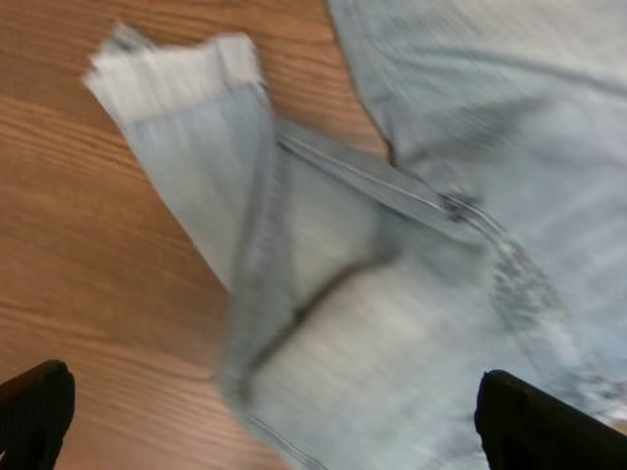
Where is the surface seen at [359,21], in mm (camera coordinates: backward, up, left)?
(-315, 157, -34)

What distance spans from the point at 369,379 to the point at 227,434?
127mm

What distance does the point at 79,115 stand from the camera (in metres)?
0.325

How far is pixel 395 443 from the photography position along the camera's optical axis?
1.152 ft

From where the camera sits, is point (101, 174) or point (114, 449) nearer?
point (101, 174)

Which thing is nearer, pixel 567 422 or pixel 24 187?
pixel 567 422

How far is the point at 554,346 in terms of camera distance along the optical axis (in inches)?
13.23

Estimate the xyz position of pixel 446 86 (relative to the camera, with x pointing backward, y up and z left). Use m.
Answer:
(-0.319, 0.109, -0.096)

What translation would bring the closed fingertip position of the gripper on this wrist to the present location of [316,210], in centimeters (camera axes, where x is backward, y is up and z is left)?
(-23.5, 5.3, -1.1)

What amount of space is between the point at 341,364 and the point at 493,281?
0.133 m

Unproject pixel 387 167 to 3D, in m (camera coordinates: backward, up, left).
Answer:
(-0.325, 0.051, -0.055)

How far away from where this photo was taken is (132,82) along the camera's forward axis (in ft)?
1.046

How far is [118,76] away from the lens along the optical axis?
318mm

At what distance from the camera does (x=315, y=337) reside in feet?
1.114

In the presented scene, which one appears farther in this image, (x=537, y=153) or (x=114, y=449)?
(x=114, y=449)

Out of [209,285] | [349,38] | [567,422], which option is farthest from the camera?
[209,285]

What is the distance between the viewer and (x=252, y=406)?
1.137 feet

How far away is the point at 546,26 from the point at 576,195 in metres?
0.122

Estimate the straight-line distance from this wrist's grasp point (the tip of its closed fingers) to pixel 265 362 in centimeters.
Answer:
25.9

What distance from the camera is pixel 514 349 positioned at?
337 mm

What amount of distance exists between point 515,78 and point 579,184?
0.090m

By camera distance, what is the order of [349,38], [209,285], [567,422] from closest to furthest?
[567,422] → [349,38] → [209,285]

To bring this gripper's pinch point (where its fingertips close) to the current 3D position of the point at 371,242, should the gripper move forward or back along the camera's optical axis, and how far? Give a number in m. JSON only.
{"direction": "forward", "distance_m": 0.236}

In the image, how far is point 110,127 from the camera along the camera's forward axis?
32.6 centimetres

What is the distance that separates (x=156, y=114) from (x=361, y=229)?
0.184 meters

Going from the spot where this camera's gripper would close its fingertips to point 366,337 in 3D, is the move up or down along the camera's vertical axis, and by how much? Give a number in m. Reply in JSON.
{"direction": "down", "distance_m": 0.047}

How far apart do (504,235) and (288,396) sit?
0.210 meters
